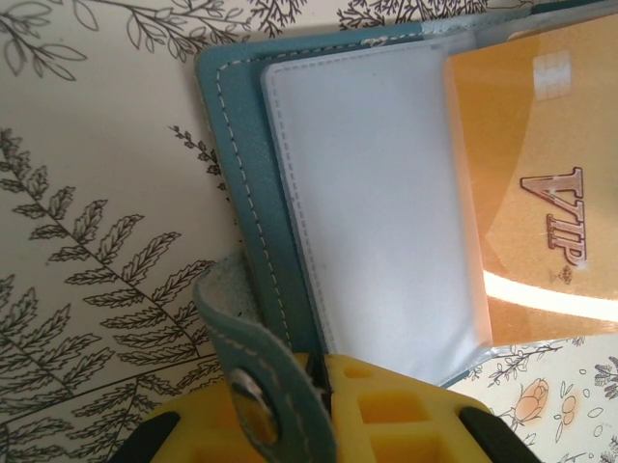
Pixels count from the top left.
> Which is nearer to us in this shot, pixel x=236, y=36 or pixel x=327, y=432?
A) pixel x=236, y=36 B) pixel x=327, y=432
B
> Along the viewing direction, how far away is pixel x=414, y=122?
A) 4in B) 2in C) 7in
A
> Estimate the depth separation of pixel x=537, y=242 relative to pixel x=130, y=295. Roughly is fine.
1in
